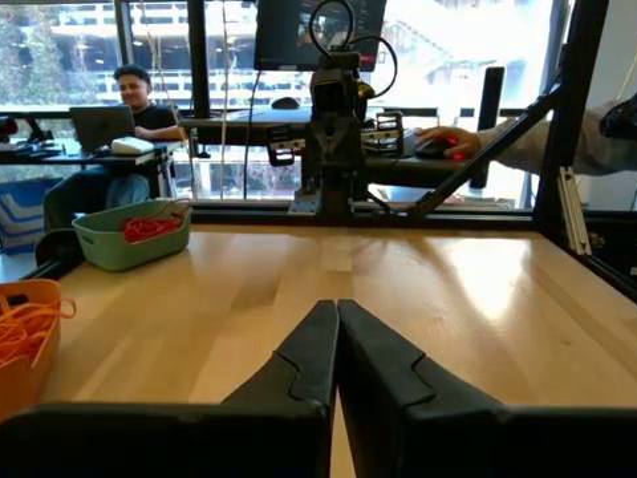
proximity winner point column 625, row 304 vs point column 109, row 162: point column 625, row 304
how much farther point column 203, row 134 is than point column 507, row 352: 719 millimeters
depth reading for point column 166, row 187: 2231 millimeters
